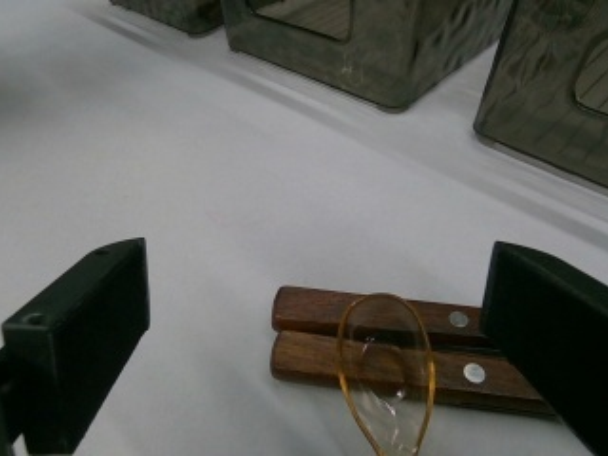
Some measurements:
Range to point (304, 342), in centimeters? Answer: The depth is 13.6 cm.
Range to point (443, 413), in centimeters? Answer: The depth is 12.8 cm.
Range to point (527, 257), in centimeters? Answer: The depth is 8.5 cm.
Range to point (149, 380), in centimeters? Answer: The depth is 13.9 cm.
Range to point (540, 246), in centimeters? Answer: The depth is 16.8 cm.
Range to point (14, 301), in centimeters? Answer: The depth is 16.4 cm.
